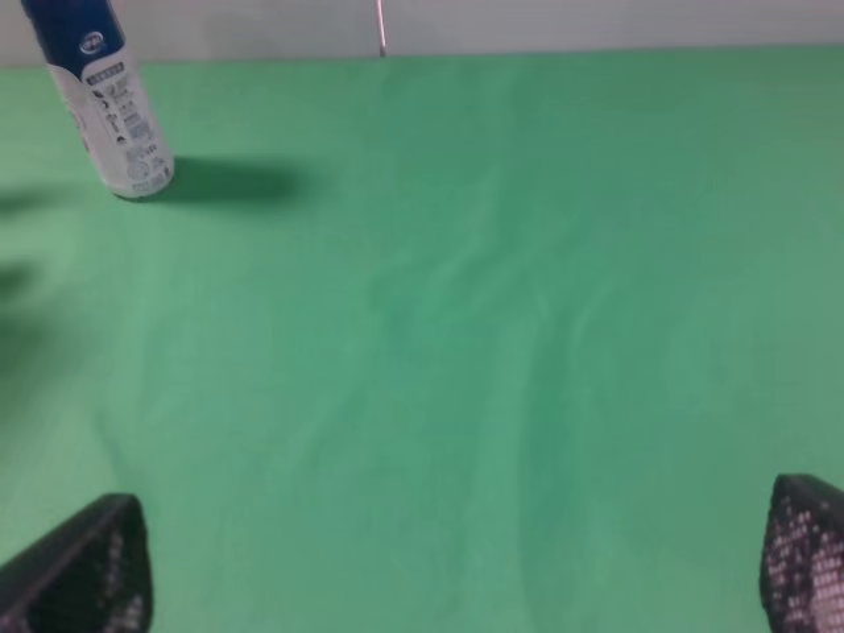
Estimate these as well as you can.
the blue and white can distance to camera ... 46 cm
